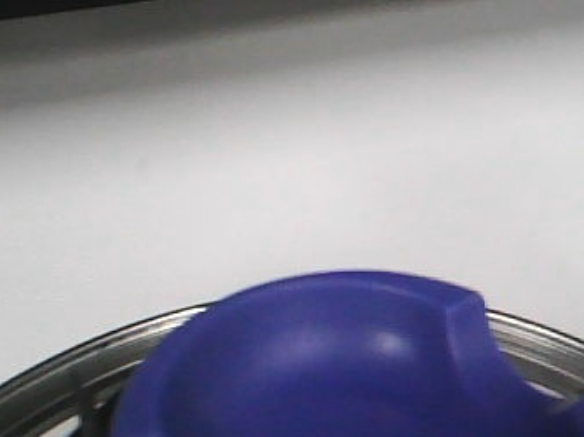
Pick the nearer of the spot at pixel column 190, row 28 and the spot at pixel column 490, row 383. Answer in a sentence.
The spot at pixel column 490, row 383 is nearer.
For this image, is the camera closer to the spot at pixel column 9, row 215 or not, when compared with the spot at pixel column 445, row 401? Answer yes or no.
no
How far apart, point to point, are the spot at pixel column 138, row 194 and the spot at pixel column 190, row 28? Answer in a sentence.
My estimate is 7.3 centimetres.
